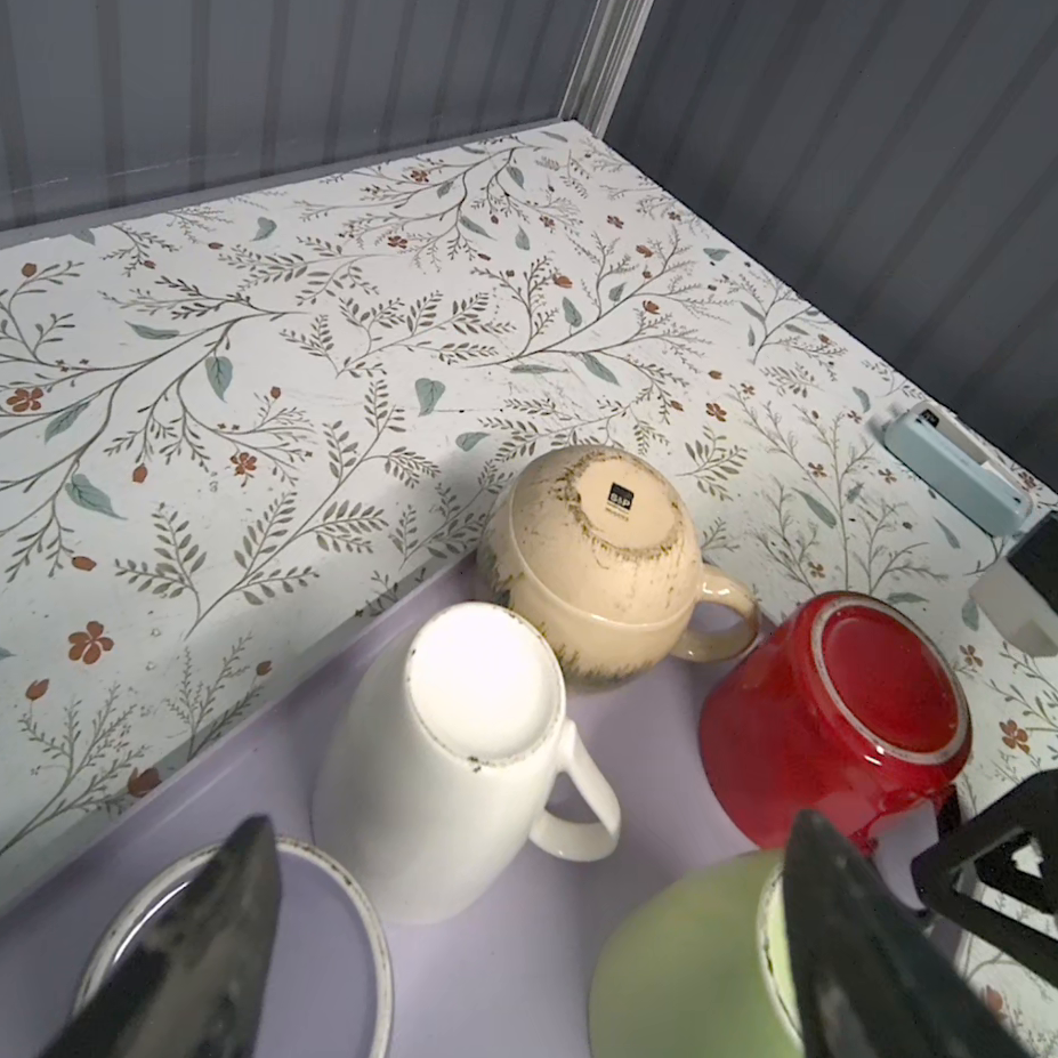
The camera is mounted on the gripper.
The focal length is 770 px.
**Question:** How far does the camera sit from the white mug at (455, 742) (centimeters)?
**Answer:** approximately 22.8 cm

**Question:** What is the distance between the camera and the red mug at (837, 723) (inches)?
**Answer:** approximately 11.9 in

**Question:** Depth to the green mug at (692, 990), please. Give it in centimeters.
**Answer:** approximately 23.9 cm

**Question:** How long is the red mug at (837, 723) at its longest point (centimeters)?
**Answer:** approximately 11.3 cm

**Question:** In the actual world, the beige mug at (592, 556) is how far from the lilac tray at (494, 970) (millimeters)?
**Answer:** approximately 146 mm

